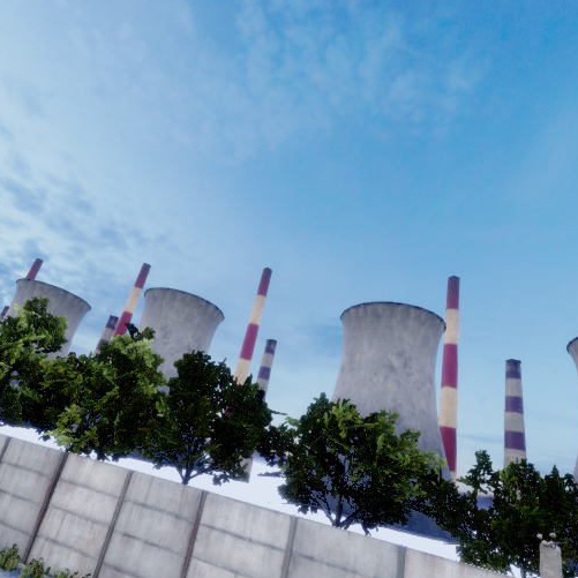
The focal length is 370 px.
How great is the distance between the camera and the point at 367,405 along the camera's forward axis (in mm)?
74055

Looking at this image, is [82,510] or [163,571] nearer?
[163,571]

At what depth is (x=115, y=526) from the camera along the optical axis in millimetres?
11461

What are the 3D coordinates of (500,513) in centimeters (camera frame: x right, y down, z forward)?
(847, 922, 1459)

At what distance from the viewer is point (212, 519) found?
428 inches

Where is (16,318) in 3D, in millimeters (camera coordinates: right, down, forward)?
(-17597, 2150, 22824)

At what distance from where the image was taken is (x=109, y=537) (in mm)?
11289

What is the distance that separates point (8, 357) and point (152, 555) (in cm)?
1581

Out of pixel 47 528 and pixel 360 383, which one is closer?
pixel 47 528

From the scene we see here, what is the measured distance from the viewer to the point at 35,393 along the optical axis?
19.7 meters

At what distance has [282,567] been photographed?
32.3ft

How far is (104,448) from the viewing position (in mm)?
15919

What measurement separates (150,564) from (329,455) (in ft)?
26.8

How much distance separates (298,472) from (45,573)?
9.48 meters

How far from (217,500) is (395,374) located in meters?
71.2

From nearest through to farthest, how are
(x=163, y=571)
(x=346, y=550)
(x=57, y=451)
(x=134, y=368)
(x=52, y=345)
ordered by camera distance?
(x=346, y=550), (x=163, y=571), (x=57, y=451), (x=134, y=368), (x=52, y=345)

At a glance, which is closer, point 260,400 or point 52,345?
point 260,400

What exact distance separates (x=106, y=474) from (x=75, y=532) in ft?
6.59

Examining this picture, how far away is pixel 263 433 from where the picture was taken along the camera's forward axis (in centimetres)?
1628

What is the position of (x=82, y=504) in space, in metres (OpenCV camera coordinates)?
(-7.33, 7.74, 12.08)

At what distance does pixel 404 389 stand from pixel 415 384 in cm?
307

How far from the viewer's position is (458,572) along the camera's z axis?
29.5 ft

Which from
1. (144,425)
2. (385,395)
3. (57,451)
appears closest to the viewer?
(57,451)
